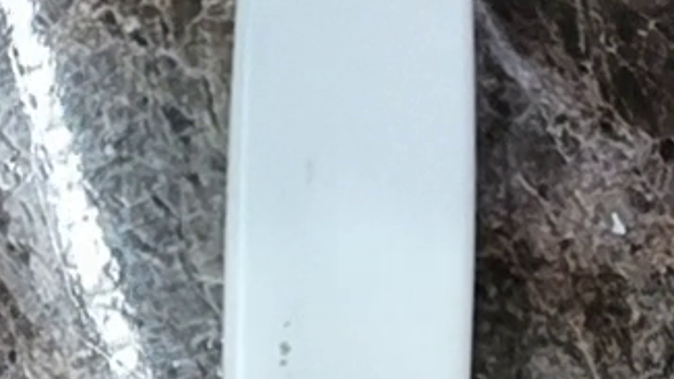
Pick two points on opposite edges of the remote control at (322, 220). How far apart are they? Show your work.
Real span ≈ 2.8 cm
Edge pixels: (227, 218), (475, 225)
Span in pixels = √((475 - 227)² + (225 - 218)²) = 248 px
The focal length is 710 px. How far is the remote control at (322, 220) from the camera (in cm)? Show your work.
Distance from the camera = focal length · real span / span in pixels = 710 · 2.8 / 248 = 8.0 cm
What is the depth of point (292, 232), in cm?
7.9
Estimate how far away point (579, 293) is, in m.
0.10
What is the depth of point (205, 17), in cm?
11.0
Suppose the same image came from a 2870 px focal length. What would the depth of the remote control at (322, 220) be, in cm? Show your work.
Distance from the camera = focal length · real span / span in pixels = 2870 · 2.8 / 248 = 32.4 cm
